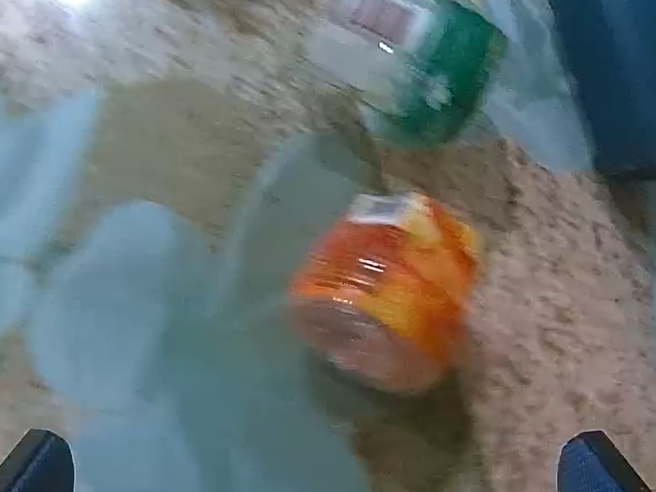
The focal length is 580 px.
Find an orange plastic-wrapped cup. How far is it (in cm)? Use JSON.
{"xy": [381, 292], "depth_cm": 19.0}
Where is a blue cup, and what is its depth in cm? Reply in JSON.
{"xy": [628, 66], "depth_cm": 25.2}
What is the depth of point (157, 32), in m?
0.26
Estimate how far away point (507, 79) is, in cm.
29.3
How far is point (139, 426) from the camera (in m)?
0.23
